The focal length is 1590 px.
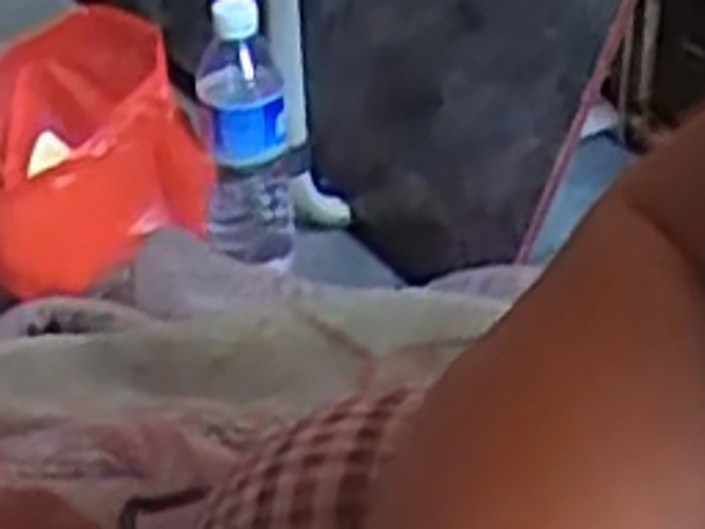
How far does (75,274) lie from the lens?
120.0 cm

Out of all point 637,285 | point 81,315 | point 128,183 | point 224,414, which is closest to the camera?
point 637,285

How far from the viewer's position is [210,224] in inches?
48.01

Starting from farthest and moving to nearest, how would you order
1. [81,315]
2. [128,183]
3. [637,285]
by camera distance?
[128,183] > [81,315] > [637,285]

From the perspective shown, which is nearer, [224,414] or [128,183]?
[224,414]

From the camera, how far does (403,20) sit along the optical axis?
4.374 feet

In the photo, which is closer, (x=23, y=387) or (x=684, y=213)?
(x=684, y=213)

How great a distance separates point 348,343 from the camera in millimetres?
946

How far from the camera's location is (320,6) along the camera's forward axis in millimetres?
1348

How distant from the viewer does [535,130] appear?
1163mm

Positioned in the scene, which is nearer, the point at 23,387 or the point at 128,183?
the point at 23,387

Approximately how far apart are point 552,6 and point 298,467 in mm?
819

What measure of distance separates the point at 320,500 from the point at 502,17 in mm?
885

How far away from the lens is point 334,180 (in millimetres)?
1323

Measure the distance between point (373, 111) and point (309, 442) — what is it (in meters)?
0.984

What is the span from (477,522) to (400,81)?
3.492 ft

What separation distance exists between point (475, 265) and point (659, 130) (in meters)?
0.384

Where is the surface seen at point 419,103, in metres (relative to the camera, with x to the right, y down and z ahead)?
(0.054, -0.130, 1.309)

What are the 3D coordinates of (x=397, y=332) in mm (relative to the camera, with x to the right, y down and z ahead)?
(27, 41, 964)

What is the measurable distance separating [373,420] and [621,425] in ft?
0.241

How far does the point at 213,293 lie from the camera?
1.170 meters

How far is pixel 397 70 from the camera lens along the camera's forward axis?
1.346 metres

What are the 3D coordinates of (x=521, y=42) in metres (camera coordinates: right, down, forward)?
(0.122, -0.160, 1.184)
